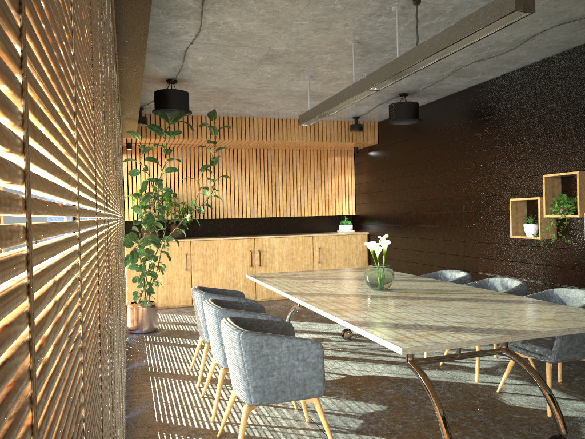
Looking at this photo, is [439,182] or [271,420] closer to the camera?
[271,420]

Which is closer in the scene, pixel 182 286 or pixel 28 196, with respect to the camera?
pixel 28 196

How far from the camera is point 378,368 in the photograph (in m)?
5.49

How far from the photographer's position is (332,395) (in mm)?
4698

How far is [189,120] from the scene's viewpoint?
29.5 feet

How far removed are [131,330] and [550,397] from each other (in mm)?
5655

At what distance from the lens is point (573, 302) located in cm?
463

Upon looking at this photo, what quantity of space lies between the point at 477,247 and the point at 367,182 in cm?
370

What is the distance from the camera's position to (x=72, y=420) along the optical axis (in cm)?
50

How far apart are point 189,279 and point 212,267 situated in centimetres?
48

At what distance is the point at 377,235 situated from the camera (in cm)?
1031

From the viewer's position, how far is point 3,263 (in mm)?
241

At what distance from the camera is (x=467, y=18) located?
346 cm

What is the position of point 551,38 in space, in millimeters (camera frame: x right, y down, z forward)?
(2751, -1924, 5392)

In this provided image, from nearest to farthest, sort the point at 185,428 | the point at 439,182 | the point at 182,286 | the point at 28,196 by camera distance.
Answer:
1. the point at 28,196
2. the point at 185,428
3. the point at 439,182
4. the point at 182,286

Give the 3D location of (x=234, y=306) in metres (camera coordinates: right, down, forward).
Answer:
(-0.55, 0.83, 4.80)

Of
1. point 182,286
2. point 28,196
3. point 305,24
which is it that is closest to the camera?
point 28,196

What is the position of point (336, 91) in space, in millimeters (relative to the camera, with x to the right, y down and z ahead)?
(646, -1896, 7491)

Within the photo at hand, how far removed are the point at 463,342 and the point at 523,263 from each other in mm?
4070

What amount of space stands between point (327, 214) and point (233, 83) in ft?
15.6

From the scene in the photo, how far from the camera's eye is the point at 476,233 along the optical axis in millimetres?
7377

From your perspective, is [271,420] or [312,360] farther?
[271,420]

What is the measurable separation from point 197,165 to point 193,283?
93.2 inches
